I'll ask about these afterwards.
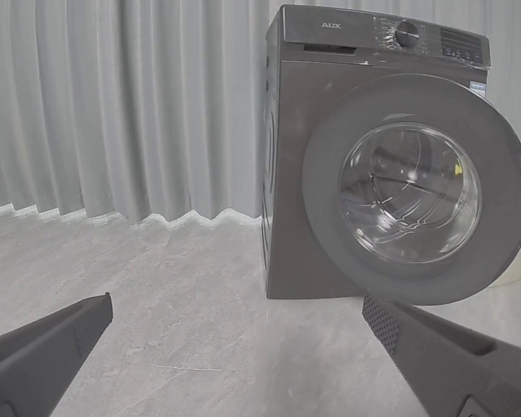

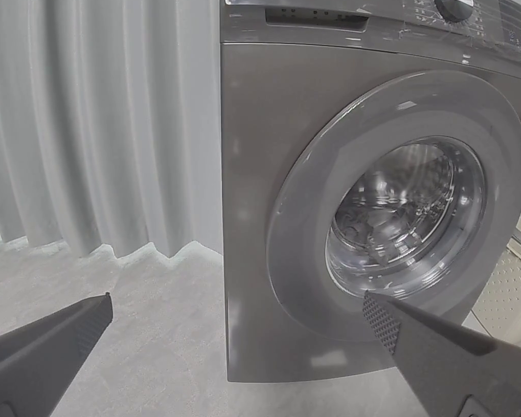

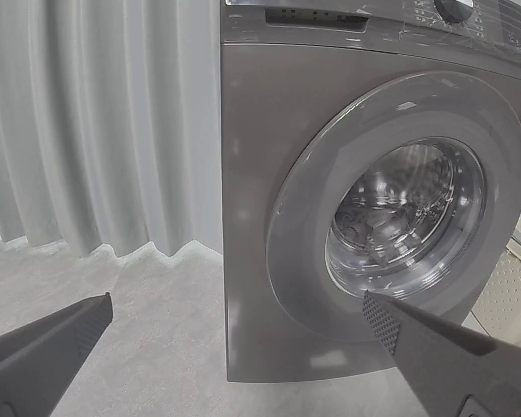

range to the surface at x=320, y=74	28.4 centimetres.
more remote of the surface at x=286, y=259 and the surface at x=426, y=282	The surface at x=426, y=282.
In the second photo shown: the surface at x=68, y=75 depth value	67.0 centimetres.
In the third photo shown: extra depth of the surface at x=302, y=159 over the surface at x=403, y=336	23.9 centimetres.
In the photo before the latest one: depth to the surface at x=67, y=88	69.1 centimetres.
